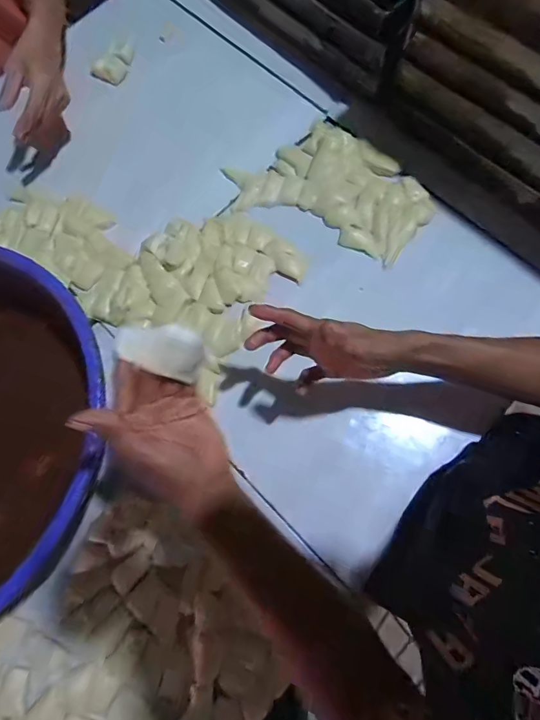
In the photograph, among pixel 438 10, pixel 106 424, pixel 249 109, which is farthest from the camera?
pixel 249 109

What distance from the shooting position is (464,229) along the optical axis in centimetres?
60.9

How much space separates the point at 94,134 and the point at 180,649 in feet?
2.592

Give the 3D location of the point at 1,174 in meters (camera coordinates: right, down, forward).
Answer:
(-0.453, -0.315, 0.701)

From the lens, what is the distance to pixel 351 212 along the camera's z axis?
626 millimetres

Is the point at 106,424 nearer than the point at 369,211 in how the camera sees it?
Yes

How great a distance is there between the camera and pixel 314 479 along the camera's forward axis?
21.72 inches

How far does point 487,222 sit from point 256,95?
45.5 cm

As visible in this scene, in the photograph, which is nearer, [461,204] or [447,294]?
[447,294]

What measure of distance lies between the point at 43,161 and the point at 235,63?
37.9 centimetres

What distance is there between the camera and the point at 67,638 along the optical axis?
50.3 cm

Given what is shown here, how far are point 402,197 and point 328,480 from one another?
0.434 metres

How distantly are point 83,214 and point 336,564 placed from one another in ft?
2.028

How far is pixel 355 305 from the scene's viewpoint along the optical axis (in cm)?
61.2

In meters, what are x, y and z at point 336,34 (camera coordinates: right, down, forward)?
(0.103, -0.502, 0.610)

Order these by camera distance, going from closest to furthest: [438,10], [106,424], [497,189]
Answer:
[106,424] < [438,10] < [497,189]

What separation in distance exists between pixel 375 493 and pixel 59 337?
46.4cm

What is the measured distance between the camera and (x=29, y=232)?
0.637 m

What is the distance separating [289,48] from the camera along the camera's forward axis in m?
0.696

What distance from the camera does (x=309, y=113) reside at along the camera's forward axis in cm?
70.1

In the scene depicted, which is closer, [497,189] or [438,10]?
[438,10]

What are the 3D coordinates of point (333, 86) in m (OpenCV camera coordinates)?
(0.108, -0.463, 0.674)

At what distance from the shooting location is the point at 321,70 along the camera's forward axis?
676 mm
